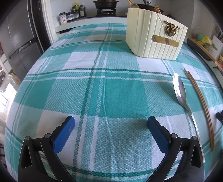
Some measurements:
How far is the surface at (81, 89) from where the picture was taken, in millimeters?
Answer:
139 mm.
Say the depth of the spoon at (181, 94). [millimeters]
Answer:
117 mm.
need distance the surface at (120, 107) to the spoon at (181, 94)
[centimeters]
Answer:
11.5 cm.
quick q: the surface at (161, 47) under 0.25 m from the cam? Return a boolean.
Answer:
True
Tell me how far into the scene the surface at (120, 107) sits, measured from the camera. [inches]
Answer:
4.8 in.
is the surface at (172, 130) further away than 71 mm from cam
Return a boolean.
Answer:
True
